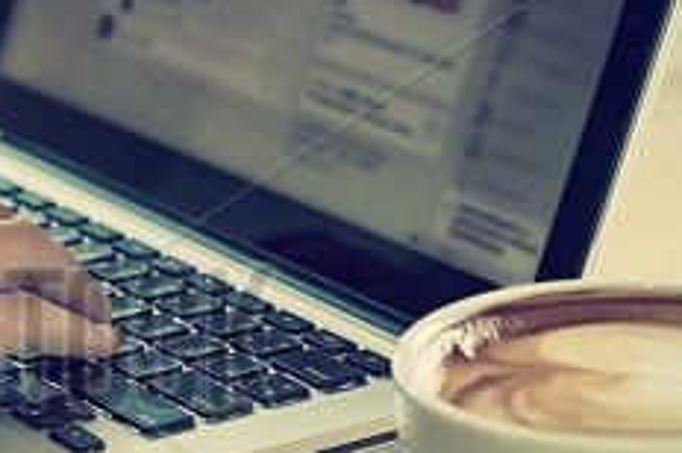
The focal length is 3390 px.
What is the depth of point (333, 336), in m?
1.20
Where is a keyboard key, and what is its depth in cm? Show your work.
Location: (133, 404)
Opposite edges: (80, 380), (189, 427)
Size in the image = √((189 − 80)² + (427 − 380)²) = 119 px
Physical size ≈ 4.0 cm
Distance = focal length × physical size ÷ size in the image = 3390 × 4.0 ÷ 119 = 113.9 cm
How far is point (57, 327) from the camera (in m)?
1.15
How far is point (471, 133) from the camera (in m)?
1.21
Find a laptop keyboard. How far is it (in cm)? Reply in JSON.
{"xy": [157, 325], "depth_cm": 121.1}
